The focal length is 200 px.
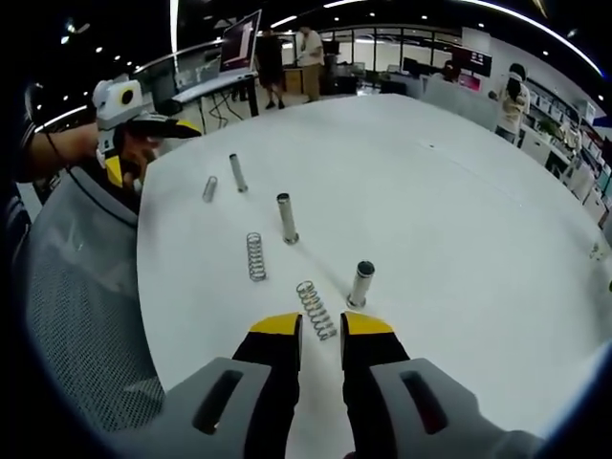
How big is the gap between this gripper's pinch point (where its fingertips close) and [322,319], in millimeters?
31

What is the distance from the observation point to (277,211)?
0.247 m

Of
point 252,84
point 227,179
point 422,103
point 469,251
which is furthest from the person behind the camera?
point 422,103

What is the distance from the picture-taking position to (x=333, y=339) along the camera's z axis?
5.55 inches

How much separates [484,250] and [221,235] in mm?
324

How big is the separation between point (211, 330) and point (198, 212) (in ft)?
0.578

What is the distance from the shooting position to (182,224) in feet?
0.805

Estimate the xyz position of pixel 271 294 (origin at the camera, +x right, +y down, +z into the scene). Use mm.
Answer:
(-38, 59, 172)

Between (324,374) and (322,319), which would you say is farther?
(322,319)

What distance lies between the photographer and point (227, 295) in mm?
171

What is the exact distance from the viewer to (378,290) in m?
0.168

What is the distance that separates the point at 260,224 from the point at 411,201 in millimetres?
198

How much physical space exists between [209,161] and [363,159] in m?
0.315

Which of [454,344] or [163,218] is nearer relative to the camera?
[454,344]

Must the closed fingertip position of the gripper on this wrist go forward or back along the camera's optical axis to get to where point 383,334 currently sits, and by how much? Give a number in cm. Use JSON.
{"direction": "back", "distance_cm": 4.5}

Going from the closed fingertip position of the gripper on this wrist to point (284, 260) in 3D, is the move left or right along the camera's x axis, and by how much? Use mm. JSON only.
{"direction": "left", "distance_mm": 33}

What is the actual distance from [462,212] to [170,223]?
0.423 m

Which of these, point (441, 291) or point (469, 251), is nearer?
point (441, 291)

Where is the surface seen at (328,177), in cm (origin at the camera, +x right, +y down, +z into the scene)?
(2.2, -7.5, 29.5)

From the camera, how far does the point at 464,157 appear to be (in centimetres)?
35.5

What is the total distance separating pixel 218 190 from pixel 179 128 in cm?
12.5

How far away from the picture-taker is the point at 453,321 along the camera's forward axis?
0.445ft

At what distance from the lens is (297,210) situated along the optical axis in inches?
9.70

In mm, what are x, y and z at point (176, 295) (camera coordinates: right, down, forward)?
(-144, 71, 169)

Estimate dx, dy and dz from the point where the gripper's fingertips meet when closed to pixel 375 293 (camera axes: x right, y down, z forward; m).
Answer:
(0.050, -0.004, 0.041)

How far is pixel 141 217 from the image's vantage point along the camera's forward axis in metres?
0.268

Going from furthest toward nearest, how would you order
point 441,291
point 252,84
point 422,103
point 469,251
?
1. point 422,103
2. point 252,84
3. point 469,251
4. point 441,291
